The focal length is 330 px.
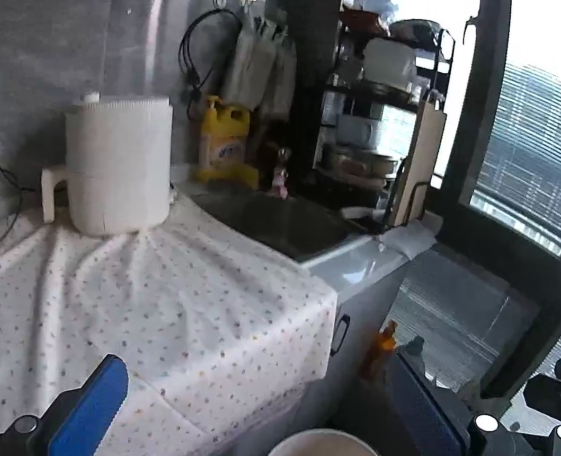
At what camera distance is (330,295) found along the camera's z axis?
1.702ft

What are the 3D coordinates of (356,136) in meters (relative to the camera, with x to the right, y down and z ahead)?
(0.210, -0.253, 0.857)

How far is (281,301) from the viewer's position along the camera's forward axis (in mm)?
474

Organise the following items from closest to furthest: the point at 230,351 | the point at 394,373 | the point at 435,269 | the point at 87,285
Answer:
the point at 394,373 → the point at 230,351 → the point at 87,285 → the point at 435,269

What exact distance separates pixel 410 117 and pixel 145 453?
3.247 ft

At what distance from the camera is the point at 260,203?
0.910 meters

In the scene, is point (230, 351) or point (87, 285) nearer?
point (230, 351)

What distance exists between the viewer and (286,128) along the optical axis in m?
0.994

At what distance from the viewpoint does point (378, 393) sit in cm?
97.5

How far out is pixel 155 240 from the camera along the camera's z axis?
575mm

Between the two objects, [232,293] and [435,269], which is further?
[435,269]

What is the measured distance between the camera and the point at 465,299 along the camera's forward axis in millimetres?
854

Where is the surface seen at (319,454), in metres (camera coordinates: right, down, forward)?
(0.088, 0.447, 0.537)

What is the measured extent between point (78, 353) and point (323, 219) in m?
0.657

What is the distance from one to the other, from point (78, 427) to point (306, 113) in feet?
3.219

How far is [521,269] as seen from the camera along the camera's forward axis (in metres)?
0.715

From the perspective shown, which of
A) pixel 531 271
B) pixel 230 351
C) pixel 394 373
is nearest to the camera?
pixel 394 373

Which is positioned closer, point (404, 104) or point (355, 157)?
point (404, 104)

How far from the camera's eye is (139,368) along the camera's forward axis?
32.0 centimetres

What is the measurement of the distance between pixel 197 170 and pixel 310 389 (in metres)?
0.662

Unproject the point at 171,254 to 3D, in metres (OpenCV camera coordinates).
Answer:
(-0.190, 0.044, 0.545)

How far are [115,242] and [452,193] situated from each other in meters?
0.843

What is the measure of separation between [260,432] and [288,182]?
68.8 cm
